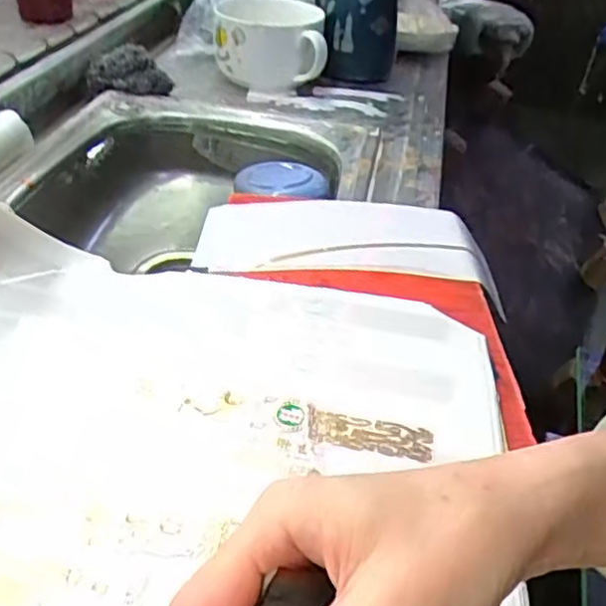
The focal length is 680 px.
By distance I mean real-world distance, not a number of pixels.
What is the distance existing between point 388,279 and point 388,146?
0.940 feet

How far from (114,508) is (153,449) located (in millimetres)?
41

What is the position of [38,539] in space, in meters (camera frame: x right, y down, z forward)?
(-0.130, 0.116, 0.335)

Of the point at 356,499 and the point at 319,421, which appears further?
the point at 319,421

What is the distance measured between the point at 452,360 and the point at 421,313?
0.05m

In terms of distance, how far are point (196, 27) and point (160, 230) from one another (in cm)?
39.1

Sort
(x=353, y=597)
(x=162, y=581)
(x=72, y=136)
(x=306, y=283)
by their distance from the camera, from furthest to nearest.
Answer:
1. (x=72, y=136)
2. (x=306, y=283)
3. (x=162, y=581)
4. (x=353, y=597)

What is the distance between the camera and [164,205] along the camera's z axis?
30.02 inches

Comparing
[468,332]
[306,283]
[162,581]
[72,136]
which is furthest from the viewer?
[72,136]

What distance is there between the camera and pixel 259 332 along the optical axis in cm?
46.3

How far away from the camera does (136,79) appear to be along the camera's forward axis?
32.95 inches

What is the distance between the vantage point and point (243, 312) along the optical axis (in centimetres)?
48.0

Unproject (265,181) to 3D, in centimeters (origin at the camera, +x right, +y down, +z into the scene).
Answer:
(-4.1, -13.1, 73.5)

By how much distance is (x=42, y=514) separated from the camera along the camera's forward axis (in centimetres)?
34.6

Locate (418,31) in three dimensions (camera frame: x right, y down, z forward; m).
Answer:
(0.170, -0.399, 0.997)

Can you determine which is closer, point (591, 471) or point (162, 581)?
point (591, 471)

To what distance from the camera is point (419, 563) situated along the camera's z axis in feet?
0.66

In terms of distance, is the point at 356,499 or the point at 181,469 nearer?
the point at 356,499

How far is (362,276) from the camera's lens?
0.55 m

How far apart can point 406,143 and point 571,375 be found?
797 mm

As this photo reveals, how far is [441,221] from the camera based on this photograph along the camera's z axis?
61.1 cm

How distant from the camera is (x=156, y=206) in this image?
75.5cm

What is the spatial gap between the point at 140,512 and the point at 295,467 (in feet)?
0.28
